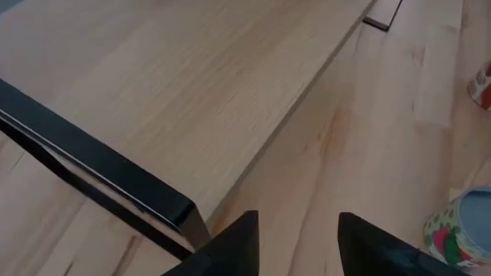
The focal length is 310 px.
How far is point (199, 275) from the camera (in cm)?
6.2
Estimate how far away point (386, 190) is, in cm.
32.7
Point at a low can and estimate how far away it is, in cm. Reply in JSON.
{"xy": [479, 233], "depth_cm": 25.8}
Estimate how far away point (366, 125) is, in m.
0.36
